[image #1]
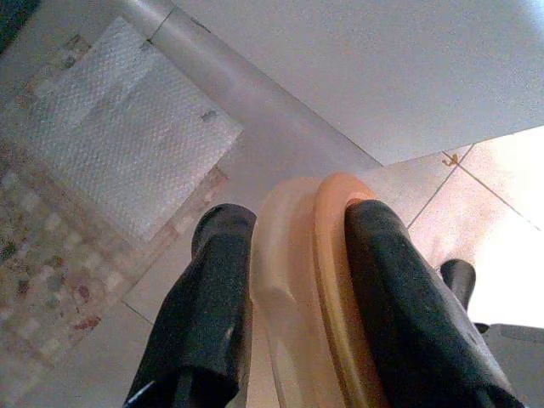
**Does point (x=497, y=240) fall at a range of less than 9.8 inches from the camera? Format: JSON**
{"value": false}

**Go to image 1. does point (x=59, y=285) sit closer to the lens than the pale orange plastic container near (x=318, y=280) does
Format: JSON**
{"value": false}

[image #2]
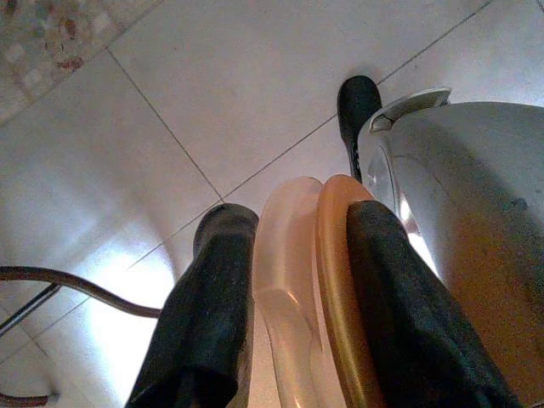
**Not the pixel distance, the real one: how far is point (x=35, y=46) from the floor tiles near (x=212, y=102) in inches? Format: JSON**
{"value_in": 12.5}

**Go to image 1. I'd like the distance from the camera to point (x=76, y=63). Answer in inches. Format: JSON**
{"value_in": 23.2}

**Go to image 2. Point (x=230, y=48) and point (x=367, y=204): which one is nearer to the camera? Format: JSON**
{"value": "point (x=367, y=204)"}

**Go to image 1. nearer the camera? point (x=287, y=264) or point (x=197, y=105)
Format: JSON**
{"value": "point (x=287, y=264)"}

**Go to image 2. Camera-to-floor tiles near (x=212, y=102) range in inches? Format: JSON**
{"value_in": 22.7}

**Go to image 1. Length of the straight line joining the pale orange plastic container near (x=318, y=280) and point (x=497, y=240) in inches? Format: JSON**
{"value_in": 27.0}

